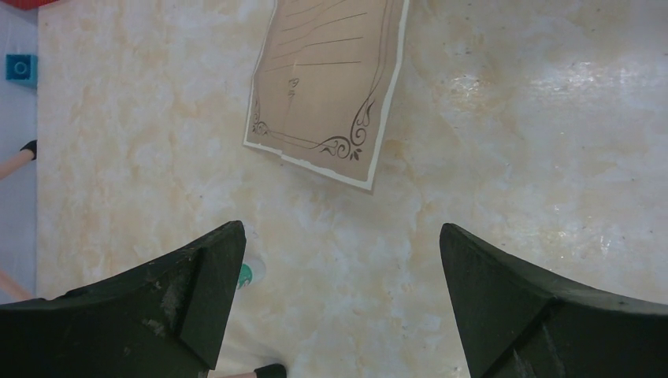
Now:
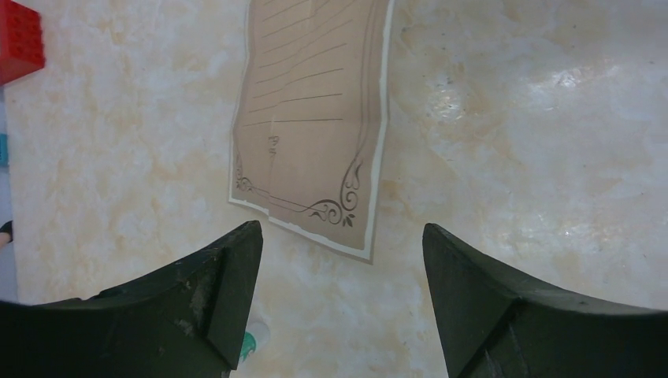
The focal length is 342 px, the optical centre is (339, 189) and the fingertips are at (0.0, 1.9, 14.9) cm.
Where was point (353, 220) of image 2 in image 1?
[360, 154]
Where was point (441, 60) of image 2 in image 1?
[463, 29]
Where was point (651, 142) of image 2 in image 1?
[650, 131]
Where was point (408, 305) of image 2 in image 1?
[397, 258]
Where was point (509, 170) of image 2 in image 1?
[511, 144]
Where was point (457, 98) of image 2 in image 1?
[472, 68]
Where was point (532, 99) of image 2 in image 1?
[545, 77]
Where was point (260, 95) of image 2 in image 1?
[284, 42]
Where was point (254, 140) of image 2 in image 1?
[275, 84]
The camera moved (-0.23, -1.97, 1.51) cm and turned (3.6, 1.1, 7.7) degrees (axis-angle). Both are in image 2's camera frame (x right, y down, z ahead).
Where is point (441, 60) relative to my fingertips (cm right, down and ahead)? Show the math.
Same point in image 1: (463, 29)
Lens distortion: small
With the camera's turn undone = (463, 29) rotated by (-3.6, -1.1, -7.7) degrees = (432, 41)
Parallax in y = 41 - 60 = -19 px
Pixels from centre = 41 - 189 = -148 px
Depth = (focal length × move down - pixels from centre × move ahead) / parallax = (342 × (-1.97) - (-148) × 1.51) / (-19) = (-673.74 - (-223.48)) / (-19) = -450.26 / (-19) = 23.7 cm
Right of the camera = (x - centre x) × depth / focal length = (441 - 339) × 23.7 / 342 = 7.1 cm
Down from the camera = (y - centre y) × depth / focal length = (60 - 189) × 23.7 / 342 = -8.9 cm
From the fingertips = (right, down, depth) - fingertips = (7.1, -8.9, 23.7) - (0.0, 1.9, 14.9) = (7.1, -10.8, 8.8) cm
Between the fingers? no
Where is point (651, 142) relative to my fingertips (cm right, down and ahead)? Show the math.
Same point in image 1: (650, 131)
Lens distortion: small
With the camera's turn undone = (650, 131) rotated by (-3.6, -1.1, -7.7) degrees = (626, 114)
Parallax in y = 114 - 142 = -28 px
Pixels from centre = 114 - 189 = -75 px
Depth = (focal length × move down - pixels from centre × move ahead) / parallax = (342 × (-1.97) - (-75) × 1.51) / (-28) = (-673.74 - (-113.25)) / (-28) = -560.49 / (-28) = 20.0 cm
Right of the camera ≈ 18.5 cm
Down from the camera ≈ -2.8 cm
From the fingertips = (right, down, depth) - fingertips = (18.5, -2.8, 20.0) - (0.0, 1.9, 14.9) = (18.5, -4.7, 5.1) cm
Between the fingers? no
